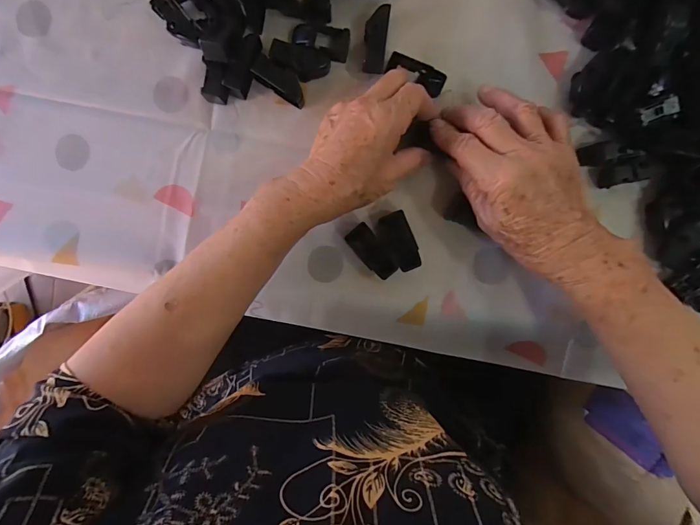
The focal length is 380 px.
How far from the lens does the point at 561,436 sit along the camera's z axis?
0.422m

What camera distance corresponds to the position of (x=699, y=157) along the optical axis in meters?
0.303

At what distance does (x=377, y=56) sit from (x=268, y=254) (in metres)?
0.194

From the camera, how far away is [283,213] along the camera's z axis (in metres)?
0.264

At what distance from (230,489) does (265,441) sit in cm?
4.2

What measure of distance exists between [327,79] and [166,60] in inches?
5.61

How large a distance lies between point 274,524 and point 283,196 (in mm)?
198

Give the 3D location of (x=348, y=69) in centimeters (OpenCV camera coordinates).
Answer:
(-0.2, -17.0, 33.1)

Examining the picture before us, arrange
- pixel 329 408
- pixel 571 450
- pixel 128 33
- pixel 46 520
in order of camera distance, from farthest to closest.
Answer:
pixel 571 450, pixel 128 33, pixel 329 408, pixel 46 520

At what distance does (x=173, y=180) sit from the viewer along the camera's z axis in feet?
1.094

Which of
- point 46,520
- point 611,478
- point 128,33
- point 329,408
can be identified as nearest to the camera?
point 46,520

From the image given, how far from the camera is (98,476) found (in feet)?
0.692

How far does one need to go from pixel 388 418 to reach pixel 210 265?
176 mm

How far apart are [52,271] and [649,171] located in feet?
1.727

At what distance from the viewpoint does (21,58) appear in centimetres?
32.3

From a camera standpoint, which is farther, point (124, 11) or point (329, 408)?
point (124, 11)

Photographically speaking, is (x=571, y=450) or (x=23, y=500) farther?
(x=571, y=450)

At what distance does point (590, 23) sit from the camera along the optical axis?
0.329m

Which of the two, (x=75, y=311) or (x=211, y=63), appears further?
(x=75, y=311)

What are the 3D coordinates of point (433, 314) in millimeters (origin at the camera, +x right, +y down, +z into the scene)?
(74, 46, 343)

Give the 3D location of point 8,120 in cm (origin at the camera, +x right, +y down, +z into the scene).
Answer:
(-30.4, -12.7, 32.5)

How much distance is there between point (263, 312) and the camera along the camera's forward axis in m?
0.352

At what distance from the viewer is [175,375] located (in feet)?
0.864
